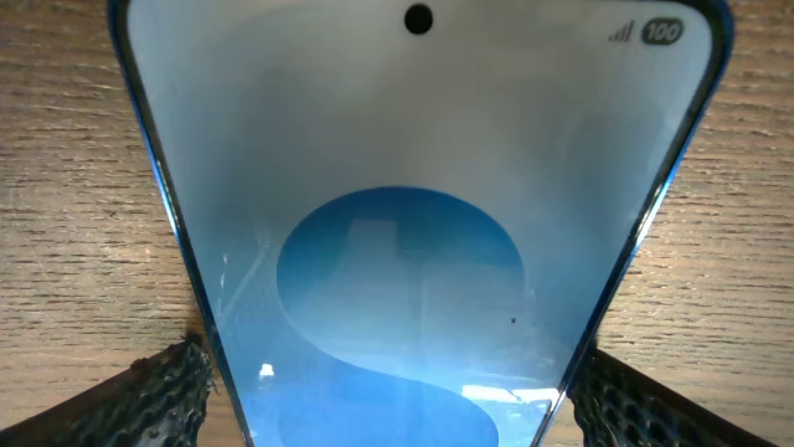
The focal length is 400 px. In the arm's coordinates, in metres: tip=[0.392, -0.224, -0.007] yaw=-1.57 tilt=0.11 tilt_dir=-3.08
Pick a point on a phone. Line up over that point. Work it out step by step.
Phone: pixel (417, 153)
Going straight down, the gripper lands at: (393, 366)
Offset right in the image ≈ 0.003 m
Offset up in the image ≈ 0.058 m
Image right, in the arm's axes = (cos(yaw), sin(yaw)) = (cos(-1.57), sin(-1.57)) = (0.001, -1.000)
Image up, in the arm's axes = (-sin(yaw), cos(yaw)) = (1.000, 0.001)
Move = offset right × image right + offset up × image up = 0.003 × (0.001, -1.000) + 0.058 × (1.000, 0.001) = (0.058, -0.003) m
New position = tip + move = (0.392, -0.224) + (0.058, -0.003) = (0.450, -0.227) m
Length of the move = √(0.058² + (-0.003)²) = 0.058 m
Lined up before moving (within 0.02 m)? 0.058 ≥ 0.02, so no
